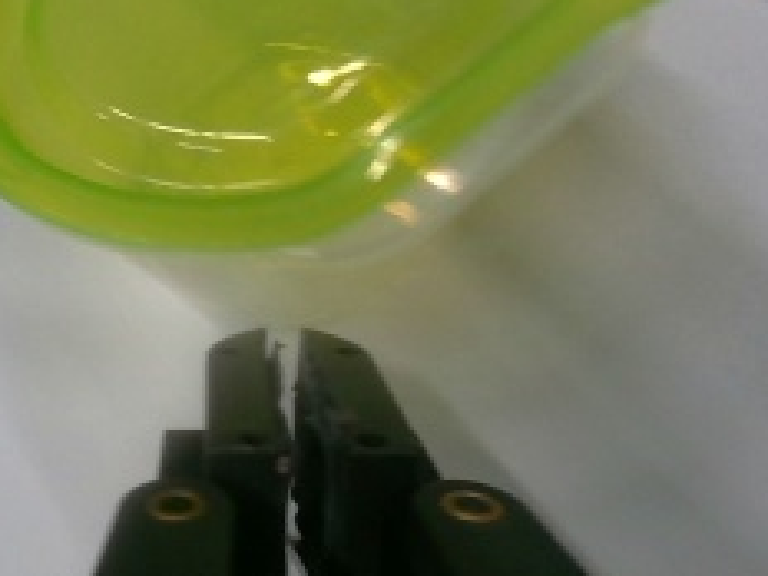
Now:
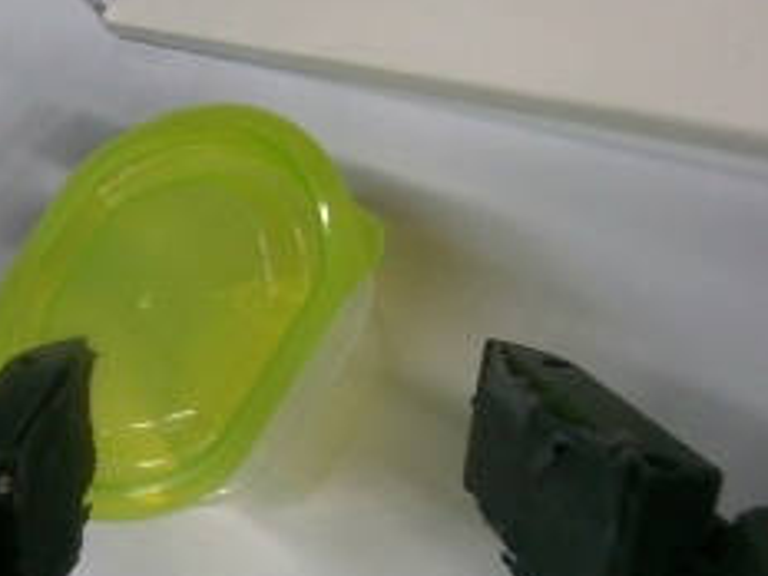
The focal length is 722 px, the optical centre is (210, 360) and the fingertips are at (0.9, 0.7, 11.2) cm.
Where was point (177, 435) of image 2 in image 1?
[200, 158]
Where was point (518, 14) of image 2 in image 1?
out of view
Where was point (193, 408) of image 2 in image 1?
[265, 135]
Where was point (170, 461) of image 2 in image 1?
[162, 184]
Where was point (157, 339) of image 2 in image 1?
[231, 20]
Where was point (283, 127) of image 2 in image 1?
out of view
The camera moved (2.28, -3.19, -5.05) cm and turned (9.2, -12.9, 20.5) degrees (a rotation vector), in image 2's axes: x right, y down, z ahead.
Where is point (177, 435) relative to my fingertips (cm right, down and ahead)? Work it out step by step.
Same point in image 1: (200, 158)
Lens distortion: small
Corrected for the turn = (200, 158) rotated by (-9.2, 12.9, -20.5) degrees = (310, 262)
Disparity in y = 262 - 435 = -173 px
Pixels from centre = 262 - 360 = -98 px
Depth = (focal length * move down - pixels from centre * move ahead) / disparity = (722 * (-3.19) - (-98) * (-5.05)) / (-173) = (-2303.18 - 494.9) / (-173) = -2798.08 / (-173) = 16.2 cm
Right of the camera = (x - centre x) * depth / focal length = (177 - 210) * 16.2 / 722 = -0.7 cm
Down from the camera = (y - centre y) * depth / focal length = (435 - 360) * 16.2 / 722 = 1.7 cm
From the fingertips = (right, down, depth) - fingertips = (-0.7, 1.7, 16.2) - (0.9, 0.7, 11.2) = (-1.6, 1.0, 5.0) cm
Between the fingers? no
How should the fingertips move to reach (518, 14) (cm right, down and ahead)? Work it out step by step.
Same point in image 1: out of view, so can't triangulate
Depth by eye ≈ 19.7 cm
Right of the camera = (x - centre x) * depth / focal length = (518 - 210) * 19.7 / 722 = 8.4 cm
Down from the camera = (y - centre y) * depth / focal length = (14 - 360) * 19.7 / 722 = -9.4 cm
From the fingertips = (right, down, depth) - fingertips = (8.4, -9.4, 19.7) - (0.9, 0.7, 11.2) = (7.5, -10.1, 8.5) cm
Between the fingers? no
